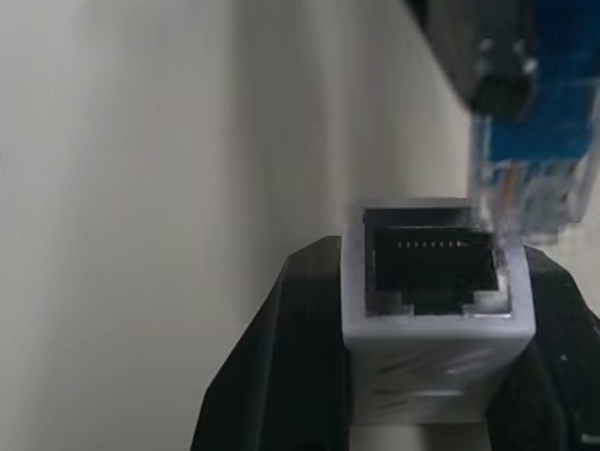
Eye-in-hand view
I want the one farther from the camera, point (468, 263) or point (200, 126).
point (200, 126)
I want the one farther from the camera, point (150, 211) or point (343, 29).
point (343, 29)
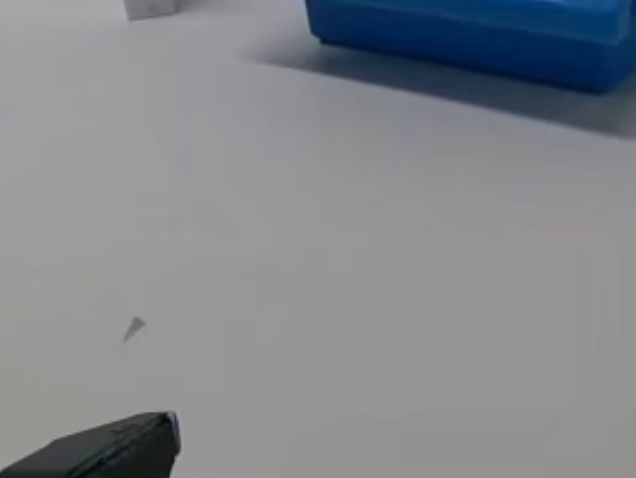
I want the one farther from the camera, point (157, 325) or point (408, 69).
point (408, 69)
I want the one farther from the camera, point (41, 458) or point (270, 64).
point (270, 64)
